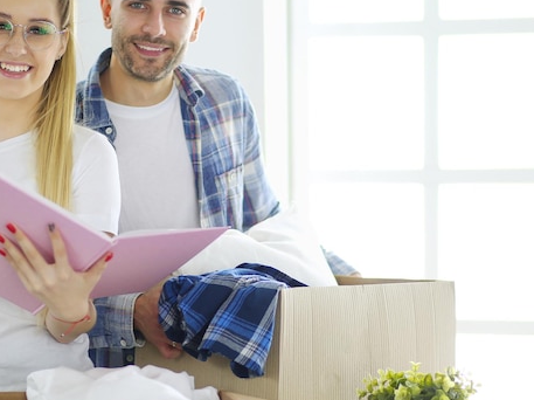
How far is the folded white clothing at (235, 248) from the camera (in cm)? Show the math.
Edges: (176, 272), (336, 285)
Real size ~ 25.4 cm
Apparent size = sqrt((336 - 176)**2 + (285 - 272)**2) = 161 px
Focal length ~ 2120 px
Distance from the camera = focal length * real size / apparent size = 2120 * 25.4 / 161 = 334.5 cm
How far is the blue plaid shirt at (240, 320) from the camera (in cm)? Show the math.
Edges: (163, 286), (273, 338)
Real size ~ 18.3 cm
Apparent size = sqrt((273 - 163)**2 + (338 - 286)**2) = 122 px
Distance from the camera = focal length * real size / apparent size = 2120 * 18.3 / 122 = 318.0 cm
